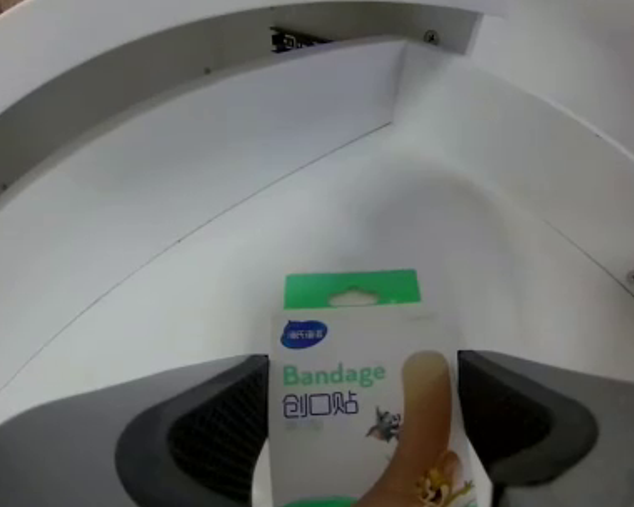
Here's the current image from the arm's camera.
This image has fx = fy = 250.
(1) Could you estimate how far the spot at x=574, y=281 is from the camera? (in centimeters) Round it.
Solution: 12 cm
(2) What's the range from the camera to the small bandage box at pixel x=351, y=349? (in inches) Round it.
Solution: 3 in
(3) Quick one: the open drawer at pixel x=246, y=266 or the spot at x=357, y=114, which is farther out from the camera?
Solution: The spot at x=357, y=114
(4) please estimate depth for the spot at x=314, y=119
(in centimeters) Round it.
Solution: 16 cm
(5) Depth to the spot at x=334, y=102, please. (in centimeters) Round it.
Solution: 16 cm
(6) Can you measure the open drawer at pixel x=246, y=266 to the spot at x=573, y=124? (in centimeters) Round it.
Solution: 23 cm
